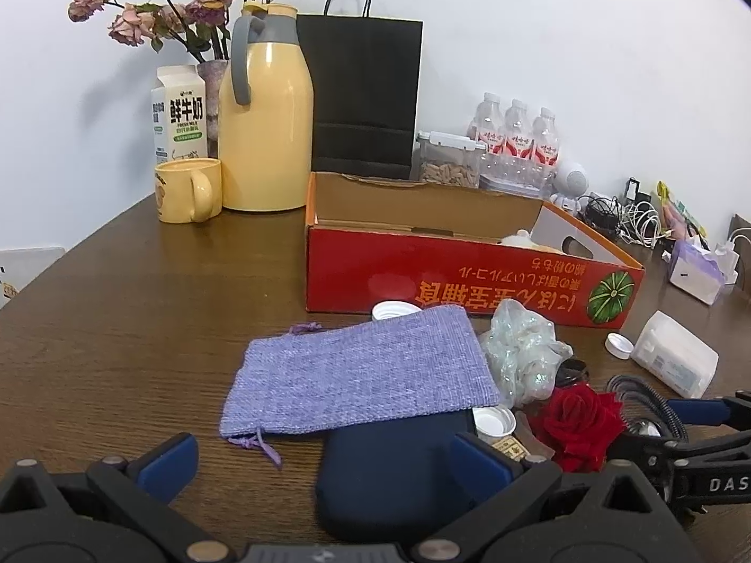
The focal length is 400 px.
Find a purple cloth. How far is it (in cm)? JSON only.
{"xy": [422, 363], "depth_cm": 20.2}
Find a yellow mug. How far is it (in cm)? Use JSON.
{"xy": [187, 186], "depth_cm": 45.9}
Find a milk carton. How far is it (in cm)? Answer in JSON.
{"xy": [178, 98], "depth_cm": 50.5}
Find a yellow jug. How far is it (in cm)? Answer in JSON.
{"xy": [267, 86], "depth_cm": 43.7}
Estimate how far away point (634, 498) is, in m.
0.067
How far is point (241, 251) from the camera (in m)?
0.414
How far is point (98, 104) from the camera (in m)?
0.646
